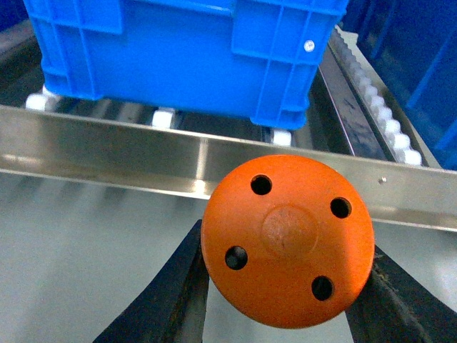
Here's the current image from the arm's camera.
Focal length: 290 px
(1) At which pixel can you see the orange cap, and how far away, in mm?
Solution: 287,239, 70 mm
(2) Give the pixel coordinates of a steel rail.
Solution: 108,153
